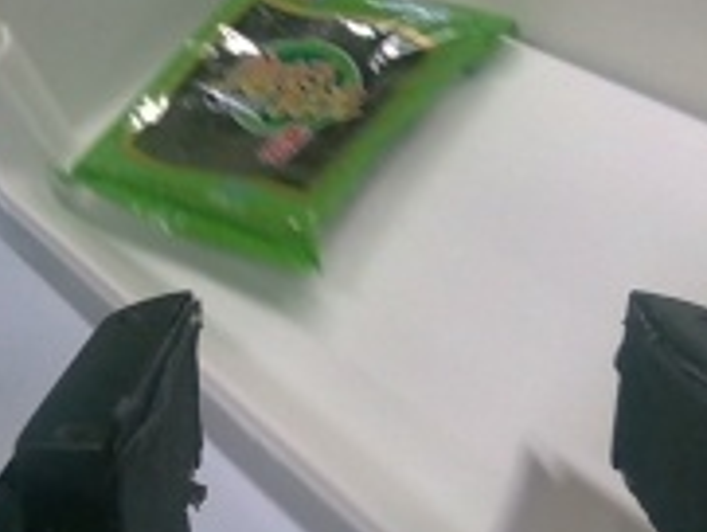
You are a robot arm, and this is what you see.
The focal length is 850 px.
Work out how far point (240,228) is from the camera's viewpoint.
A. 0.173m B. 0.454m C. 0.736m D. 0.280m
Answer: D.
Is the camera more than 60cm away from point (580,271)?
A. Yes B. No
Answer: B.
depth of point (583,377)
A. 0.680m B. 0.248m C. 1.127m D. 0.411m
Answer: B.
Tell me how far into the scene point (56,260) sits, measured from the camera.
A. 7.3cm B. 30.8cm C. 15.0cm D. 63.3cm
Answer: B.
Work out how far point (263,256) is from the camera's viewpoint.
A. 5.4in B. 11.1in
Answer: B.
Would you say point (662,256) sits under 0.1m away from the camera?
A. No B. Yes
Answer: A.
